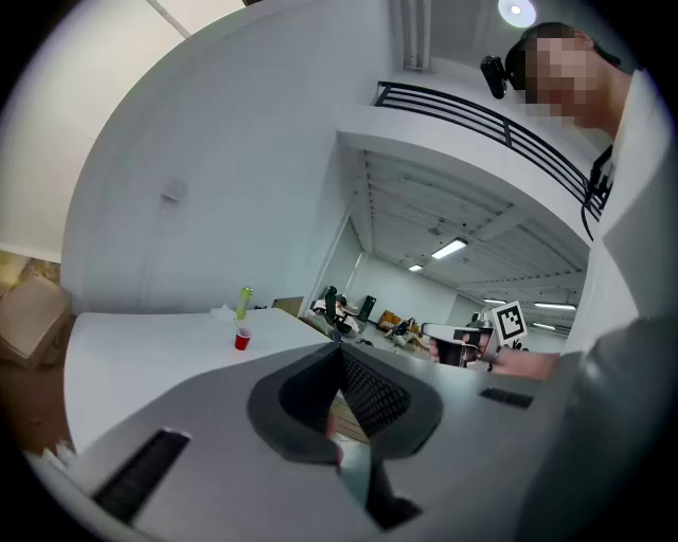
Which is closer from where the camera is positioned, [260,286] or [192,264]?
[192,264]

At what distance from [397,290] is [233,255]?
17.960 feet

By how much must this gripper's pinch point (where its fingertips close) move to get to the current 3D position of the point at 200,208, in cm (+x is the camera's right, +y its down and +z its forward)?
(-59.8, -31.4, 42.3)

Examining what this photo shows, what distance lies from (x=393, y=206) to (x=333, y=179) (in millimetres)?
1406

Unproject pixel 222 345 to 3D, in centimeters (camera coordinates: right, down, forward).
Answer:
(-44.8, 29.8, 50.3)

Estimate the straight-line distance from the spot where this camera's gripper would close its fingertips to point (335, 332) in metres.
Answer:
1.789

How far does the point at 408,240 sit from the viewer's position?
3.525 meters

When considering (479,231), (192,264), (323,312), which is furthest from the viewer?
(323,312)

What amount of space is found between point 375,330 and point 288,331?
4.664 m

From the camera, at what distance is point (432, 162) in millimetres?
1063

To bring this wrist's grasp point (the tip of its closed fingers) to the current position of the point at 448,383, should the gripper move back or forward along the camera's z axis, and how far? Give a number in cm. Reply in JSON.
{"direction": "back", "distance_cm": 5.7}

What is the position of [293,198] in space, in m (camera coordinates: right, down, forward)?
(-0.330, -0.519, 1.099)

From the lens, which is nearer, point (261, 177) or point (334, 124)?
point (261, 177)

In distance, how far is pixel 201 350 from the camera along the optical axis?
0.417 meters

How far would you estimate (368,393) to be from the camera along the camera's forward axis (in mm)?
77

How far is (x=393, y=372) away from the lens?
0.236 ft

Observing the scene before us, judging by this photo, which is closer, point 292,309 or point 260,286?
point 260,286

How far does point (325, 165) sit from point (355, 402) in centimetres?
155.2

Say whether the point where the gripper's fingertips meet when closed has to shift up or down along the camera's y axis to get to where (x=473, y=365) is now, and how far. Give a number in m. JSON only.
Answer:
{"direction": "down", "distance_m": 0.124}

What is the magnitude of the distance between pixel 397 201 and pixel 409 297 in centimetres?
410.7

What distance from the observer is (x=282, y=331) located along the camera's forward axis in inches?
32.87

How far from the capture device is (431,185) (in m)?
1.634

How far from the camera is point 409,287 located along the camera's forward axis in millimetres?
5430

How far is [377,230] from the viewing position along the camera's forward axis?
378.4 cm

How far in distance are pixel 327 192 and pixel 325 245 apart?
2.282 ft

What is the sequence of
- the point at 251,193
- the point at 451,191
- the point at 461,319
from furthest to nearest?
1. the point at 461,319
2. the point at 451,191
3. the point at 251,193

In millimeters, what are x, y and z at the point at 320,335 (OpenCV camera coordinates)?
(-122, 442, 1011)
